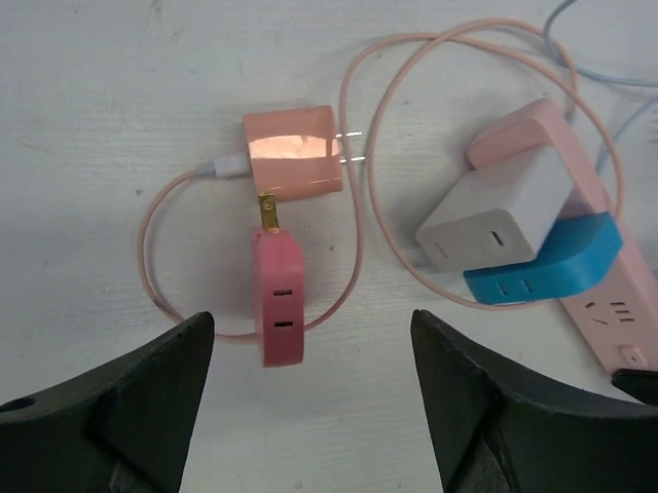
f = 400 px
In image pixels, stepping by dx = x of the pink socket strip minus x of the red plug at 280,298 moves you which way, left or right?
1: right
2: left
1
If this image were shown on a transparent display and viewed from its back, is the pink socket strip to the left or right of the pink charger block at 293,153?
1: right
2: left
2
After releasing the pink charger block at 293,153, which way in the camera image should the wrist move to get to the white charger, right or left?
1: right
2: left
1
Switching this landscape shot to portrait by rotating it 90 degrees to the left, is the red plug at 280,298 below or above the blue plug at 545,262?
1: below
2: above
1
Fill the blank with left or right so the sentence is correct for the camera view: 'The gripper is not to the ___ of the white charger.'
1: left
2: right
2
